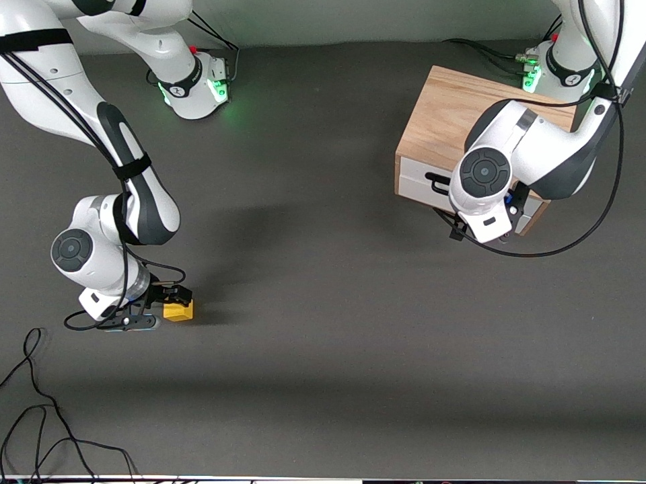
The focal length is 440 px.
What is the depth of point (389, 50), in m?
1.31
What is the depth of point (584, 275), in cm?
105.7
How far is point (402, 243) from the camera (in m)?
1.11
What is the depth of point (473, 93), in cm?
100.2
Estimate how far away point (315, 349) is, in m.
1.03
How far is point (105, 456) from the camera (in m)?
0.96
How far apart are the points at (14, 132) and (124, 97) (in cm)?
33.0
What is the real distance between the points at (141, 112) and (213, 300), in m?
0.63
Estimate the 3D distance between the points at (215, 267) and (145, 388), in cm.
31.6
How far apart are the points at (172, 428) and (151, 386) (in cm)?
10.8
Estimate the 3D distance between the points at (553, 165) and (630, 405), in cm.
65.2
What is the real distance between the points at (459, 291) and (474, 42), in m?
0.77
